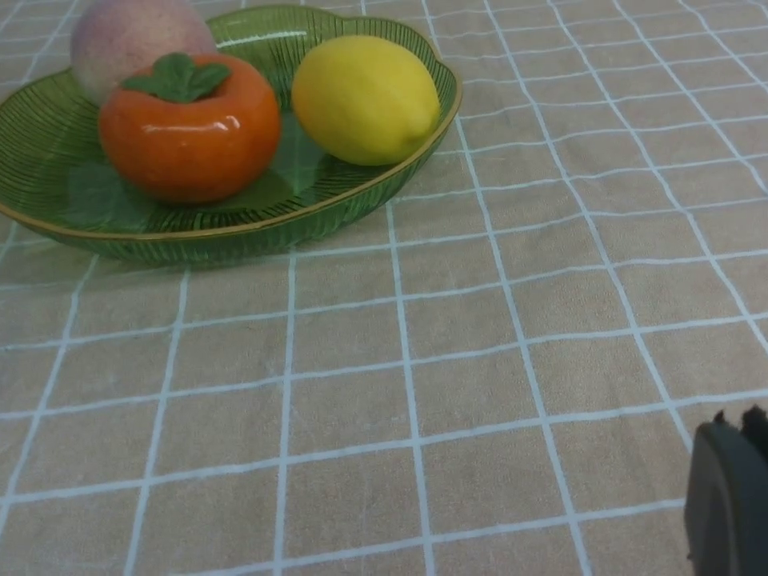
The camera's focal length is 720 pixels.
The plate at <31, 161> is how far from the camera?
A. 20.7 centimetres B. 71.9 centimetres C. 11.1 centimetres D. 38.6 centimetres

D

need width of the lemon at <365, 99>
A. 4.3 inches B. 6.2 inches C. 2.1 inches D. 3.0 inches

D

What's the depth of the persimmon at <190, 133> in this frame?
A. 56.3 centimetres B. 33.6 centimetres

B

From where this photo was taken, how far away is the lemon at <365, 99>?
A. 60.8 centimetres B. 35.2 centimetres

B

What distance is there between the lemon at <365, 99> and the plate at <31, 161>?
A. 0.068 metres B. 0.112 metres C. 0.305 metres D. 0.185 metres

D

